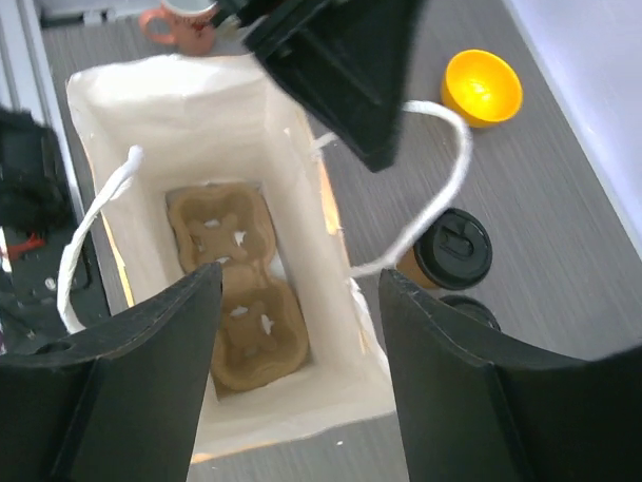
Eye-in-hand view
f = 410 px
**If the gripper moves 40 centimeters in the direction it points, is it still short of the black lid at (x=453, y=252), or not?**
no

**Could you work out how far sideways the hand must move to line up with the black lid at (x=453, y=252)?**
Estimate: 0.153 meters to the right.

